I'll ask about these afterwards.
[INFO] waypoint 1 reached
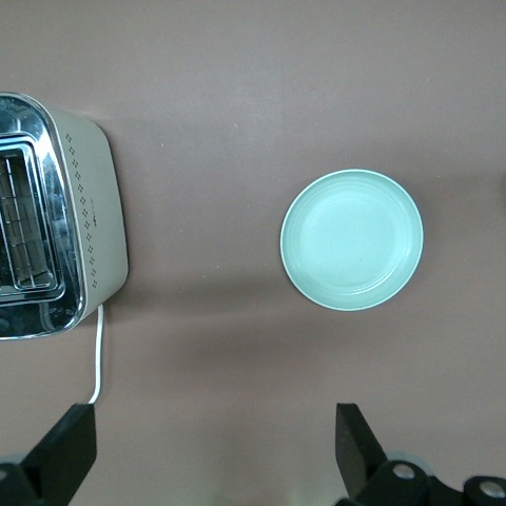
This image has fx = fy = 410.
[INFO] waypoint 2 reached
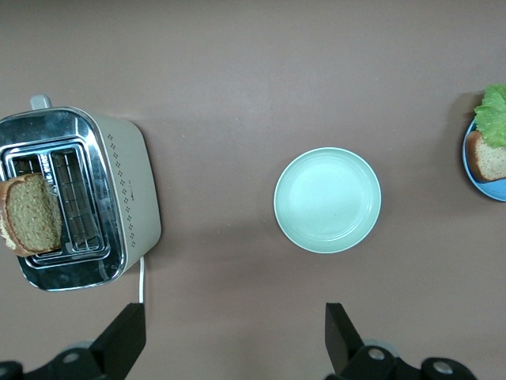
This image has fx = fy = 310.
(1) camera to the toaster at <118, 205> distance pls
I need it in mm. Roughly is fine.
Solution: Roughly 421 mm
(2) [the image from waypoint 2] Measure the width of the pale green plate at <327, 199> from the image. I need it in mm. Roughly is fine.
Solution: Roughly 200 mm
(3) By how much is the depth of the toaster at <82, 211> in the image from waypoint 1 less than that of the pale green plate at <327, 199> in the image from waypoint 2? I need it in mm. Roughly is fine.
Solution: 151 mm
